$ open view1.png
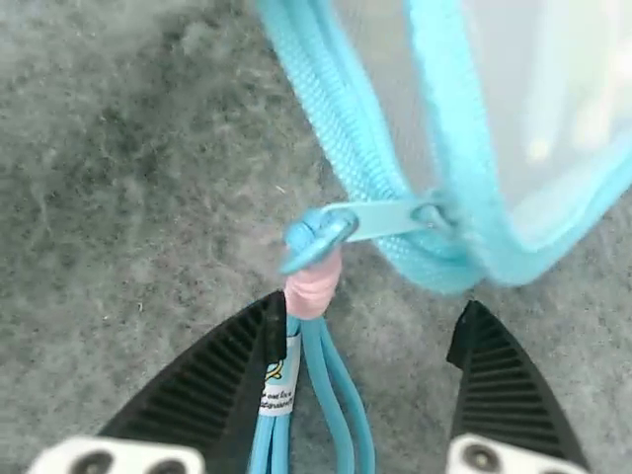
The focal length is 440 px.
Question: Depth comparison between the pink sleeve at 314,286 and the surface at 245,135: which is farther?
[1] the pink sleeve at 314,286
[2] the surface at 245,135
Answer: [2]

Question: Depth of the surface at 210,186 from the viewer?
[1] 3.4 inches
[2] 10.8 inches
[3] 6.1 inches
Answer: [3]

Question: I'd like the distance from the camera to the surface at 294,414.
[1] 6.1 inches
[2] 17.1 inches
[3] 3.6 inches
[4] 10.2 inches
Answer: [1]

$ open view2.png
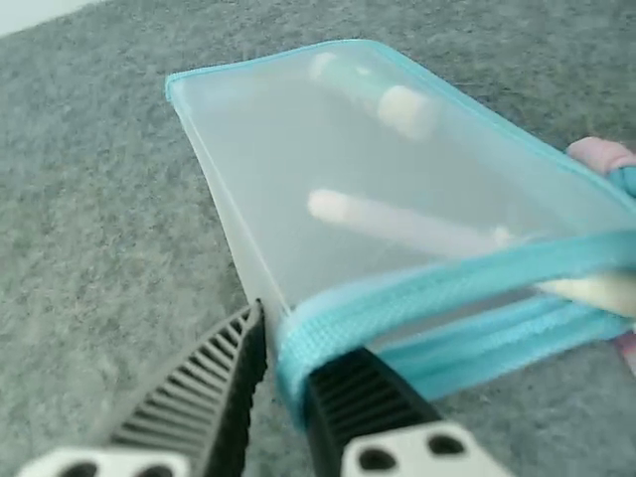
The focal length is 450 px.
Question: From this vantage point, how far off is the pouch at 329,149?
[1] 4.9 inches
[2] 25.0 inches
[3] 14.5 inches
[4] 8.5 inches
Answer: [4]

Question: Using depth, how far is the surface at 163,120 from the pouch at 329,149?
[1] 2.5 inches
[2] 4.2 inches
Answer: [2]

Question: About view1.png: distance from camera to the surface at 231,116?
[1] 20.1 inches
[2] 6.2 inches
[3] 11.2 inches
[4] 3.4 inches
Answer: [2]

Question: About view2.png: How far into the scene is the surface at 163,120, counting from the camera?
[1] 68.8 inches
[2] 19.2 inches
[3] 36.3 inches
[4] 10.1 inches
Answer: [4]

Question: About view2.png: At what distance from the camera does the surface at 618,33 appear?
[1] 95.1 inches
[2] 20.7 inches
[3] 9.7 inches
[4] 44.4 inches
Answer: [3]

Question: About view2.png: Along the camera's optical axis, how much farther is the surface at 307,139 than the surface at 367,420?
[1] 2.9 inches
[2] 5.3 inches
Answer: [2]

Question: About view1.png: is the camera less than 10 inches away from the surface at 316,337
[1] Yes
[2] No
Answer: [1]

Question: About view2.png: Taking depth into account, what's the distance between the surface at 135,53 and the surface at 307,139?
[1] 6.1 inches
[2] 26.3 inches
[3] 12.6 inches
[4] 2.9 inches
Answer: [1]

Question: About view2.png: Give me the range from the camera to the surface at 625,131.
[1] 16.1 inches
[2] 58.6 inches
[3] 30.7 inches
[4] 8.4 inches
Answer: [4]

